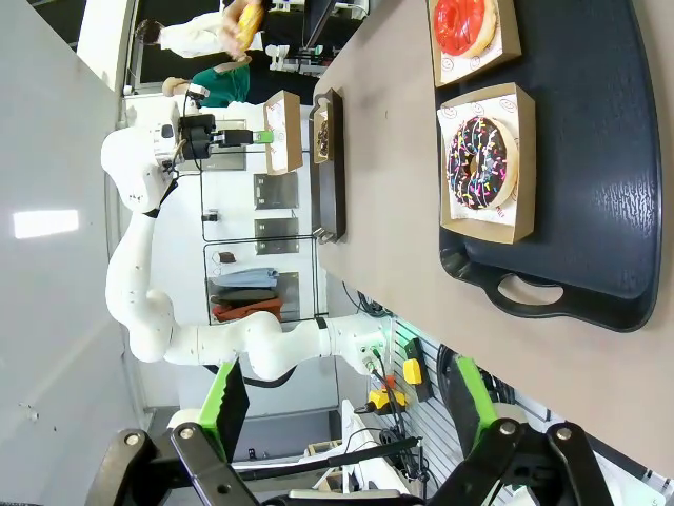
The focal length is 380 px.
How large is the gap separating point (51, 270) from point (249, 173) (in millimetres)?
2582

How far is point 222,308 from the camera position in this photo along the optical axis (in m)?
4.353

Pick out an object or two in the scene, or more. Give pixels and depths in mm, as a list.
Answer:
- sprinkled donut (479, 160): 340 mm

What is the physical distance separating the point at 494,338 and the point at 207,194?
4325 millimetres

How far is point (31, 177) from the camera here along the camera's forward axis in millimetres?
2035

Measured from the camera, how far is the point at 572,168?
0.272 metres

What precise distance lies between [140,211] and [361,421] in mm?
862

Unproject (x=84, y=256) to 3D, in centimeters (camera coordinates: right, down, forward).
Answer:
(-239.7, -4.6, 300.7)

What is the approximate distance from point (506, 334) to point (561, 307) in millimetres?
111

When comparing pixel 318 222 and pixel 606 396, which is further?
pixel 318 222

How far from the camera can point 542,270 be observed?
0.318 metres

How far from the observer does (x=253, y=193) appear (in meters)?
4.406

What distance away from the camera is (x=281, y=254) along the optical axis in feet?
14.927

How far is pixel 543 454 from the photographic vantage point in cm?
8.8

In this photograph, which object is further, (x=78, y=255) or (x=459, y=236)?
(x=78, y=255)

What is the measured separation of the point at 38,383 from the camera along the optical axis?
193.9cm

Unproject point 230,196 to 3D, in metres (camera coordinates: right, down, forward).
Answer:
(-1.319, -0.765, 4.333)

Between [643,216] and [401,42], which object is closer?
[643,216]
